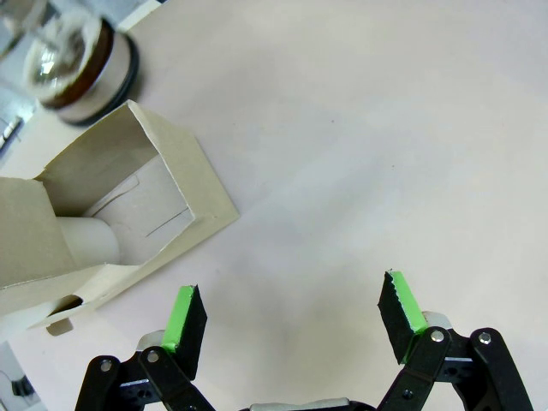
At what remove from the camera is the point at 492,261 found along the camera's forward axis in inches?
8.40

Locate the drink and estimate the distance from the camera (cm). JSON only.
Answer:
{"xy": [105, 41], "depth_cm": 18.5}

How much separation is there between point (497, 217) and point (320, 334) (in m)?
0.178

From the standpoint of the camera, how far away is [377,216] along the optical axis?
230mm

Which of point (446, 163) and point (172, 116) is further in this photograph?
point (172, 116)

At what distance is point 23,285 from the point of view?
4.46 inches

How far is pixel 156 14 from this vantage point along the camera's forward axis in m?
0.271

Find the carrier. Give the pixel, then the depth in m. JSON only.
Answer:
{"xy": [129, 197], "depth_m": 0.262}

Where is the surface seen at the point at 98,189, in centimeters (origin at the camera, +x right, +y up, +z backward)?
(-15.5, 1.8, -24.3)

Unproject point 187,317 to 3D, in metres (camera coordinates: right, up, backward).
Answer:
(-0.033, -0.041, -0.111)

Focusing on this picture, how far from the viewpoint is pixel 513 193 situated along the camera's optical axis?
8.37 inches

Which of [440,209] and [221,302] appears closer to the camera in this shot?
[440,209]

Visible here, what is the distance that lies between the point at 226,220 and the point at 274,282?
0.064 metres

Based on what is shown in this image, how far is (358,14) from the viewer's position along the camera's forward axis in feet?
0.787

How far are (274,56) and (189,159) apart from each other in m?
0.124

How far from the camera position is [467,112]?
222 millimetres

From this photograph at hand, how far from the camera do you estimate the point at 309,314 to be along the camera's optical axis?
23.4 centimetres

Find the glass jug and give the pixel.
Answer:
(81, 64)

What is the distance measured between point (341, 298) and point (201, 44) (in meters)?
0.257
